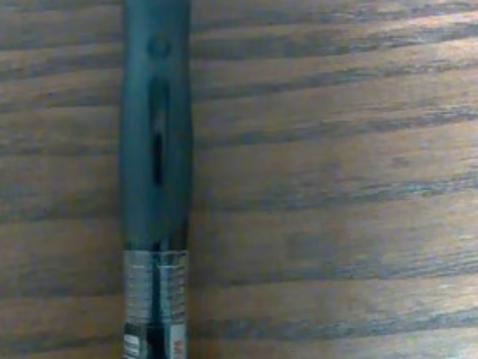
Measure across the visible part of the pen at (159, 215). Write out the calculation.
True size ≈ 1.0 cm
Endpoints: (121, 215), (187, 215)
Size in the image = 187 − 121 = 66 px
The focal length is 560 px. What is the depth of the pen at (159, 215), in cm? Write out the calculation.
Depth = focal length × true size ÷ size in the image = 560 × 1.0 ÷ 66 = 8.5 cm
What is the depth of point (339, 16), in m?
0.097
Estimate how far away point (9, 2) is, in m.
0.094
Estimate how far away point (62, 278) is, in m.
0.097
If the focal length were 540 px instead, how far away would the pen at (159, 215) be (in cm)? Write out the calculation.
Depth = focal length × true size ÷ size in the image = 540 × 1.0 ÷ 66 = 8.2 cm
